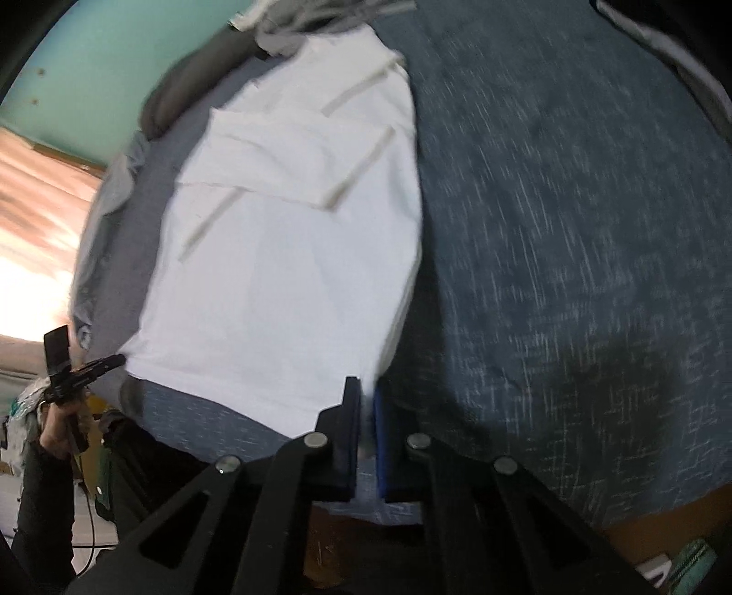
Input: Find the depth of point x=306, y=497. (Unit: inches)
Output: Roughly 2.5 inches.
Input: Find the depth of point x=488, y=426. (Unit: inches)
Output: Roughly 5.4 inches.
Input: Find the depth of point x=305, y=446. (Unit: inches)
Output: Roughly 3.0 inches.
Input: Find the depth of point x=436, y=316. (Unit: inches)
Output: Roughly 6.7 inches.
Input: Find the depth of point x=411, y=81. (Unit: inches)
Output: Roughly 9.6 inches.
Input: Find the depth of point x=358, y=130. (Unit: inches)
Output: Roughly 9.6 inches.
